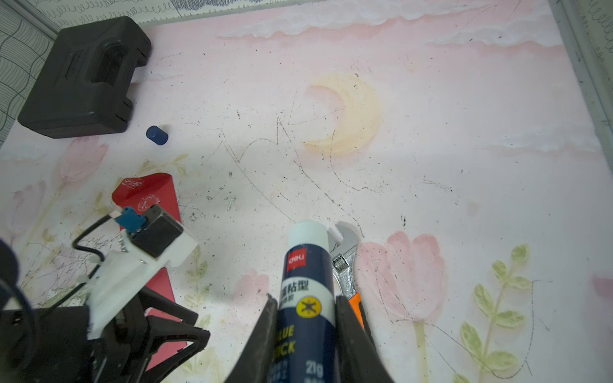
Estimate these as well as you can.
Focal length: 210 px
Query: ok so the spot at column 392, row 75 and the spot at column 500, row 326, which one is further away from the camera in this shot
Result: spot at column 392, row 75
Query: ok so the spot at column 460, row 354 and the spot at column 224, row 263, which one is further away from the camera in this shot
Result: spot at column 224, row 263
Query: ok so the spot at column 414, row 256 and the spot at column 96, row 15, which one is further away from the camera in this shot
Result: spot at column 96, row 15
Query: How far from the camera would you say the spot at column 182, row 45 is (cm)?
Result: 48.5
